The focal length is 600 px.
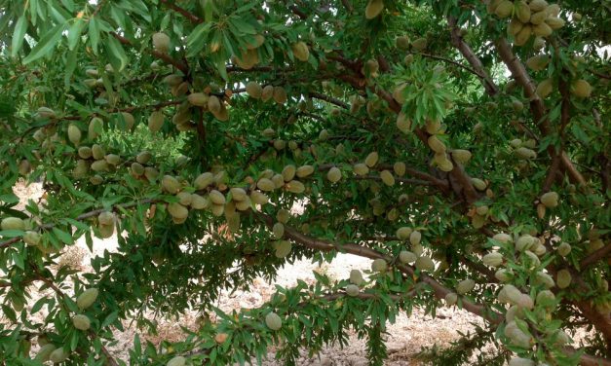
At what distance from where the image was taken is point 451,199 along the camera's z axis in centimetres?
172

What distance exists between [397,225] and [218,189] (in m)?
0.79

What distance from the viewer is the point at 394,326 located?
14.1ft

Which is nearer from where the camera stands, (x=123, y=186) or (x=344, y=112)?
(x=123, y=186)

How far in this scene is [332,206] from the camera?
196 cm

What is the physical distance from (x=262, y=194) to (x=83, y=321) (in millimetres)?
440

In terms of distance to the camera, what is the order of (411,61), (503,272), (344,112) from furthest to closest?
1. (344,112)
2. (411,61)
3. (503,272)

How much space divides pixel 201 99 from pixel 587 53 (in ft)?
3.59

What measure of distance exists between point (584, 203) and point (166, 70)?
1.07 meters

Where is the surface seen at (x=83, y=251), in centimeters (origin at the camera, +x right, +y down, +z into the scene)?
(-191, 59, 513)

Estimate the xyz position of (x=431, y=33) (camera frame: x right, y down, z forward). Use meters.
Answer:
(0.42, -0.50, 2.00)

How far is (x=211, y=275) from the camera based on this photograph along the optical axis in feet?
7.68

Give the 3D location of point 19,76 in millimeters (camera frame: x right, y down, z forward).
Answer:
(-703, -262, 1468)

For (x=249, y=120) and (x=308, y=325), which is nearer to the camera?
(x=308, y=325)

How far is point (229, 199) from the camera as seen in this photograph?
4.06 feet

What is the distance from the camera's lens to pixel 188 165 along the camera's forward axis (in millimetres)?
1502

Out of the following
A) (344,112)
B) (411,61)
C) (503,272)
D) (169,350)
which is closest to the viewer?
(503,272)

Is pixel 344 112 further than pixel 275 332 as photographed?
Yes

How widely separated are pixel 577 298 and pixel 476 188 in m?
0.38

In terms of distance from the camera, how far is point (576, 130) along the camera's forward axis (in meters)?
1.33

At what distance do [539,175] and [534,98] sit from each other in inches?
8.4

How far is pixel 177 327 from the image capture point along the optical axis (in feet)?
13.4

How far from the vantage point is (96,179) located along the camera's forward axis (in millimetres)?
1374
